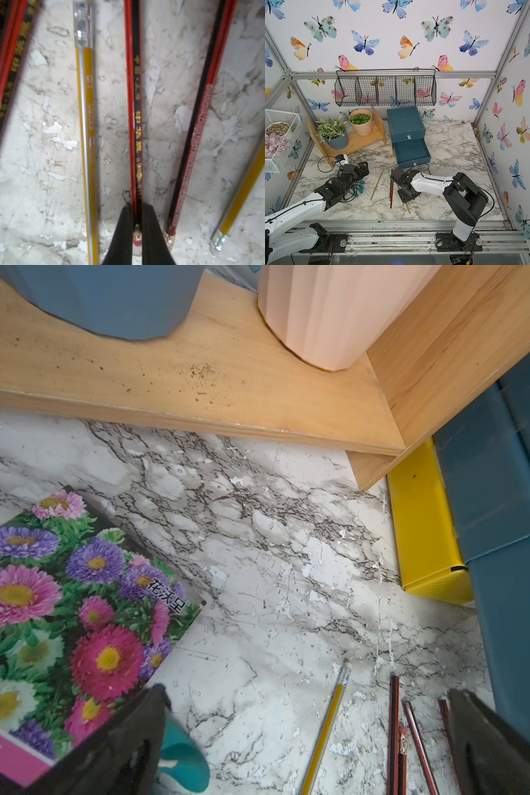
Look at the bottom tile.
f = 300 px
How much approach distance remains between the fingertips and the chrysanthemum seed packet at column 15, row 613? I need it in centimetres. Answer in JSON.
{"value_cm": 5.5}
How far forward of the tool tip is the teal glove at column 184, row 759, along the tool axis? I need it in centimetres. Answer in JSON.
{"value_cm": 3.2}
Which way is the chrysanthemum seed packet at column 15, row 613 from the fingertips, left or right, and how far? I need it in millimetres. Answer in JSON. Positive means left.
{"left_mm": 146}
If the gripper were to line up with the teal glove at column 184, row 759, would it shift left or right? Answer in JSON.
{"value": "left"}
